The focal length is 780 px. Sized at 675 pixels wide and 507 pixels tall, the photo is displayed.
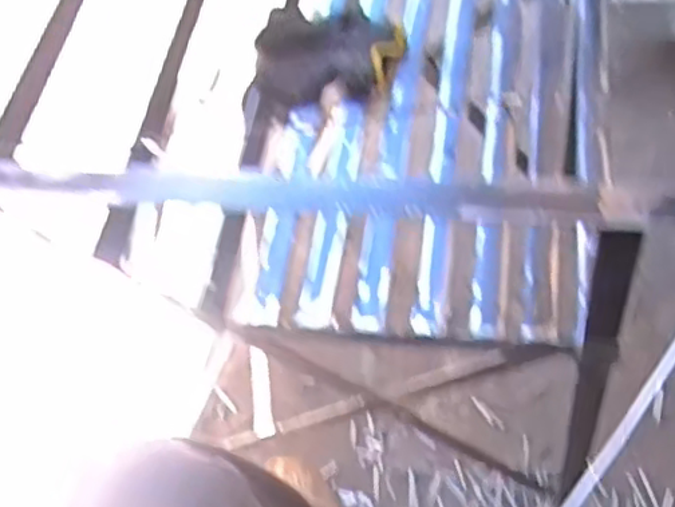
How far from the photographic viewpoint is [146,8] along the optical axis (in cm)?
60.8

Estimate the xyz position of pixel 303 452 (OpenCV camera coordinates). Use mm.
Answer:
(-39, 232, 898)

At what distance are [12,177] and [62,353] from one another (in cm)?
54.7

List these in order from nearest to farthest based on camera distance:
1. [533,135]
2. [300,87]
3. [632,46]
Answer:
[533,135] < [300,87] < [632,46]

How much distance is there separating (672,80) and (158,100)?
2.693ft

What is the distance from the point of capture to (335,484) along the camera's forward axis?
898 millimetres

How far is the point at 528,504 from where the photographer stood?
0.84 metres

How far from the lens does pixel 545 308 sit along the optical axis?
1.696ft

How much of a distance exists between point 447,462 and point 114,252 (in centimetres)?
51.7

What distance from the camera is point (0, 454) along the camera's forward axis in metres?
0.90

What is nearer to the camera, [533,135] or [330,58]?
[533,135]

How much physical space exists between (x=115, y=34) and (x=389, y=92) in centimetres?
21.1

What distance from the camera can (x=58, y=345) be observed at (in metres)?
0.94

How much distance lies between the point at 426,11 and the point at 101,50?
0.935ft

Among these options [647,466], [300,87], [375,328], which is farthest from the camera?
[647,466]

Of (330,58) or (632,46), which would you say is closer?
(330,58)

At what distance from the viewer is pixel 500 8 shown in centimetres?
69.1

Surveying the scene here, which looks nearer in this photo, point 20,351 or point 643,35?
point 20,351

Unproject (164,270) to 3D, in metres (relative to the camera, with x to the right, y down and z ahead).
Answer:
(-0.119, 0.013, 0.550)

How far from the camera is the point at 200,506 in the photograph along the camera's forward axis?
1.290ft

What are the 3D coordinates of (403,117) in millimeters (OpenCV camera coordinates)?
(54, -109, 639)

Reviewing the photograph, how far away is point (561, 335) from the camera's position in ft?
1.66

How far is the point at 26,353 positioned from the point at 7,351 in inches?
0.78
